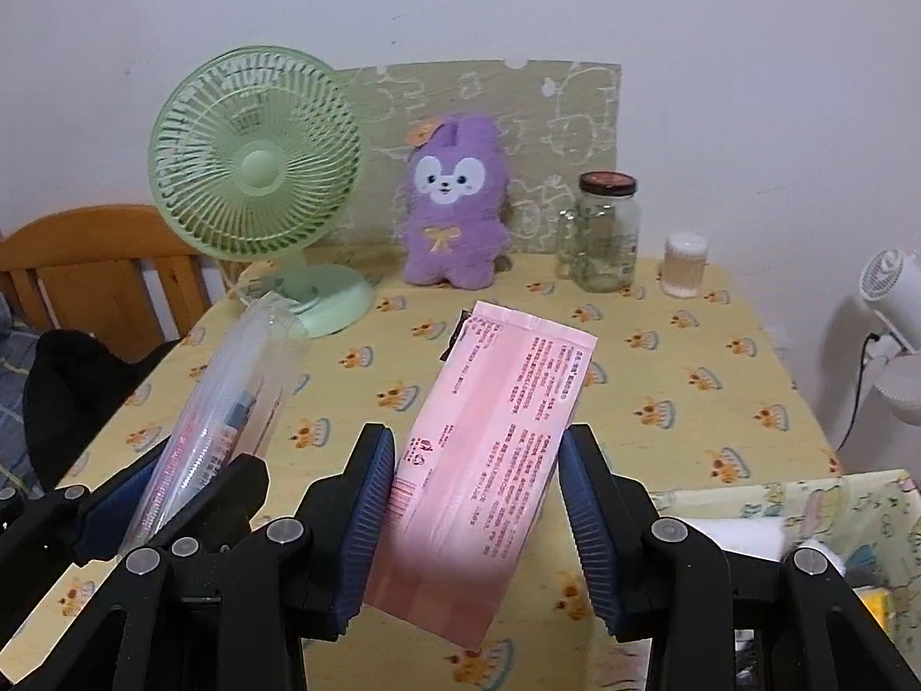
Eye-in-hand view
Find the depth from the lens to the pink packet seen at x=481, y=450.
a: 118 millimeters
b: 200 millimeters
a
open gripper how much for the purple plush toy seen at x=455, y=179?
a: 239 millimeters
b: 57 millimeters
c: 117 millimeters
c
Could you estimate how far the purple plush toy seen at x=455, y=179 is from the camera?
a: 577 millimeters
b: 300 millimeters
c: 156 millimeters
a
